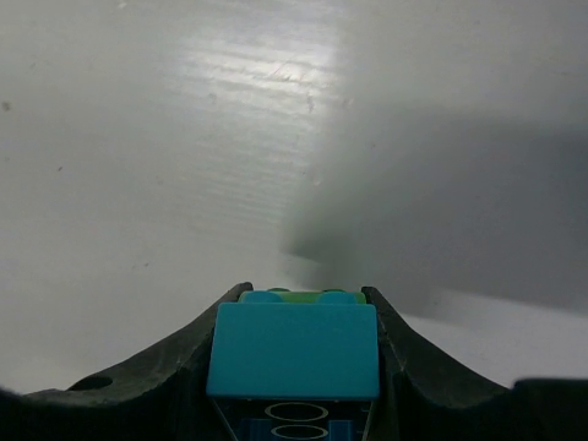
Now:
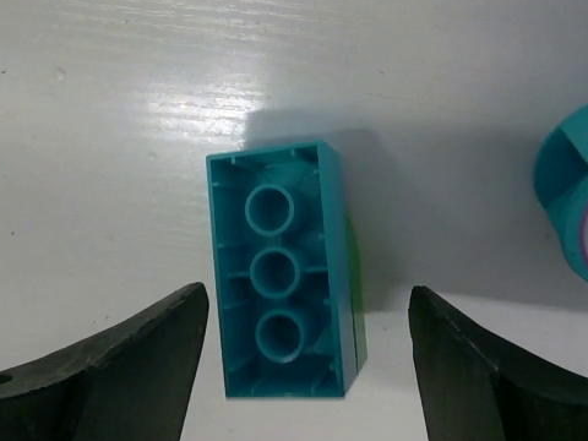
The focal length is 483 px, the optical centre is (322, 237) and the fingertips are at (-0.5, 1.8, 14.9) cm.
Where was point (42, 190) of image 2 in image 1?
[93, 127]
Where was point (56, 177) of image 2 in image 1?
[110, 113]
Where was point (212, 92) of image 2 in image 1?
[285, 32]
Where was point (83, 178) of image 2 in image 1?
[137, 117]
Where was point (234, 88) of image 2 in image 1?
[309, 30]
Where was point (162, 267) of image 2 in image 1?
[209, 217]
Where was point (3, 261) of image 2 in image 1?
[49, 198]
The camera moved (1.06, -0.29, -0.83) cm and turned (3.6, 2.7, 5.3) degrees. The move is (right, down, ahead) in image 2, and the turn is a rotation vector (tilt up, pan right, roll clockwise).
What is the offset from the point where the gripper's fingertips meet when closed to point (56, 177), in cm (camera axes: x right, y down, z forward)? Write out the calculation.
In image 1: (110, 113)
Lens distortion: small
With the camera's turn undone = (110, 113) rotated by (-3.6, -2.7, -5.3) degrees = (76, 164)
Shift in x = 76 - 56 = 20 px
Pixels from centre = 76 - 322 = -246 px
Depth = (focal length × move right - pixels from centre × move ahead) / shift = (483 × 1.06 - (-246) × (-0.83)) / 20 = (511.98 - 204.18) / 20 = 307.8 / 20 = 15.4 cm
Right of the camera = (x - centre x) × depth / focal length = (56 - 322) × 15.4 / 483 = -8.5 cm
Down from the camera = (y - centre y) × depth / focal length = (177 - 237) × 15.4 / 483 = -1.9 cm
Offset = (right, down, depth) - fingertips = (-8.5, -1.9, 15.4) - (-0.5, 1.8, 14.9) = (-8.0, -3.7, 0.5) cm
Would closing now pinch that exact spot? no
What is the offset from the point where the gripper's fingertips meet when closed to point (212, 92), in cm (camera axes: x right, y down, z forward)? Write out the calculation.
In image 1: (285, 32)
Lens distortion: small
With the camera's turn undone = (285, 32) rotated by (-3.6, -2.7, -5.3) degrees = (246, 71)
Shift in x = 246 - 212 = 34 px
Pixels from centre = 246 - 322 = -76 px
Depth = (focal length × move right - pixels from centre × move ahead) / shift = (483 × 1.06 - (-76) × (-0.83)) / 34 = (511.98 - 63.08) / 34 = 448.9 / 34 = 13.2 cm
Right of the camera = (x - centre x) × depth / focal length = (212 - 322) × 13.2 / 483 = -3.0 cm
Down from the camera = (y - centre y) × depth / focal length = (92 - 237) × 13.2 / 483 = -4.0 cm
Offset = (right, down, depth) - fingertips = (-3.0, -4.0, 13.2) - (-0.5, 1.8, 14.9) = (-2.5, -5.8, -1.7) cm
Would closing now pinch that exact spot? no
